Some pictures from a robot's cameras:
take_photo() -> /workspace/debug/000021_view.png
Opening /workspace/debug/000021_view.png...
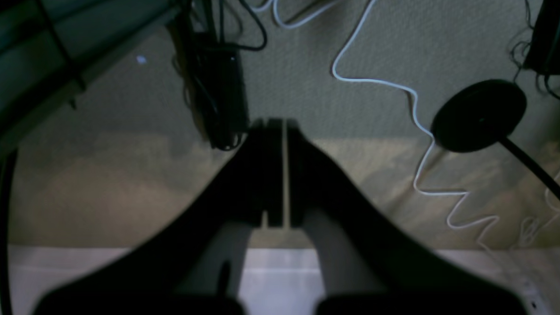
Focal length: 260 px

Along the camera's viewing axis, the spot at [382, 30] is 28 cm out.
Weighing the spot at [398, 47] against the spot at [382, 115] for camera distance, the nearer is the spot at [398, 47].
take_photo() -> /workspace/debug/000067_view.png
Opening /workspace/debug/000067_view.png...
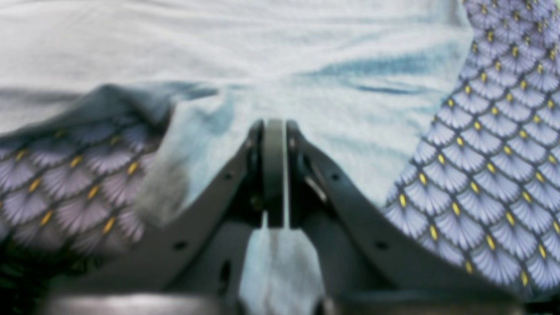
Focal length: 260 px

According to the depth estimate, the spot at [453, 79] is 24 cm from the camera.
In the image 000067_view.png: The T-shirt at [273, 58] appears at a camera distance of 24 cm.
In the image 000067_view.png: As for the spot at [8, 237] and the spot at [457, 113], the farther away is the spot at [457, 113].
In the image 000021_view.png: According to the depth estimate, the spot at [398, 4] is 27 cm from the camera.
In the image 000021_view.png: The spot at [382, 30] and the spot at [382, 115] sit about 11 cm from each other.
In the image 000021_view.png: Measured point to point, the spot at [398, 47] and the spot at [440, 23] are 5 cm apart.
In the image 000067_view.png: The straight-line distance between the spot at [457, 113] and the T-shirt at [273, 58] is 17 cm.
